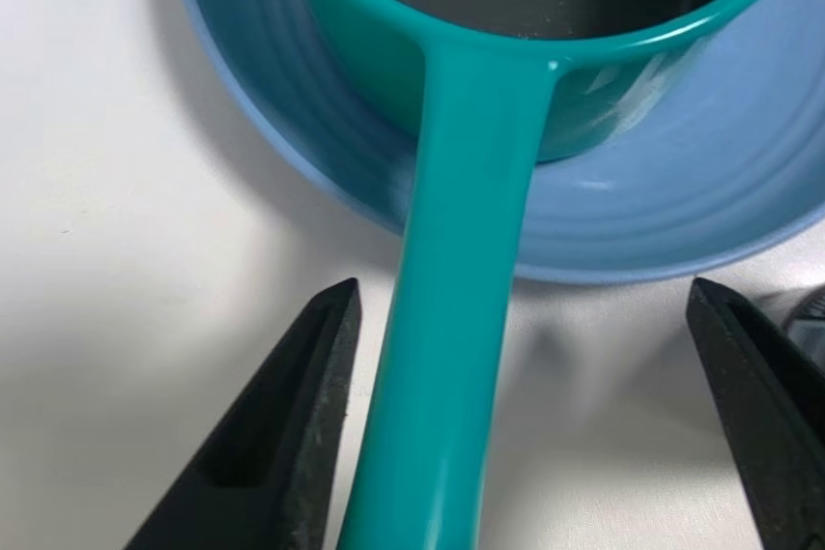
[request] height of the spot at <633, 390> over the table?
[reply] 0.0 cm.
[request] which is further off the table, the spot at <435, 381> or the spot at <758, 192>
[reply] The spot at <435, 381>.
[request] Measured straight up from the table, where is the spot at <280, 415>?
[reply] 7.5 cm.
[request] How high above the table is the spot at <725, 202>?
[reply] 1.6 cm.
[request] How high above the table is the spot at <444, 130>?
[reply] 7.3 cm.
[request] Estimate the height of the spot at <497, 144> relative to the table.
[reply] 7.2 cm.
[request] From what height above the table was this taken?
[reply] 16.7 cm.
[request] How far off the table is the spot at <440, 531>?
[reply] 8.1 cm.
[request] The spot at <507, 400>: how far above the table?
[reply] 0.0 cm.
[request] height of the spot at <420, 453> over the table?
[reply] 8.0 cm.
